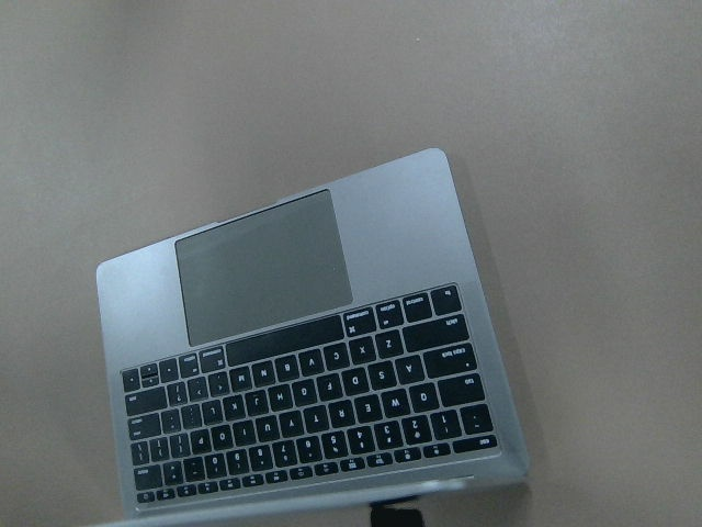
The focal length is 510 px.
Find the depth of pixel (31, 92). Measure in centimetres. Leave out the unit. 49.6
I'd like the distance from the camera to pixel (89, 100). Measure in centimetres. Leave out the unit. 46.7
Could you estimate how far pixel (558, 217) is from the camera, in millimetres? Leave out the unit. 314
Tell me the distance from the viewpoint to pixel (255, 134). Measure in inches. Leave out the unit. 15.7
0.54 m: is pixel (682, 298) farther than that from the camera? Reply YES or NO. NO.
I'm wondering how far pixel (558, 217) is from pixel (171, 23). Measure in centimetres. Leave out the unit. 36.4
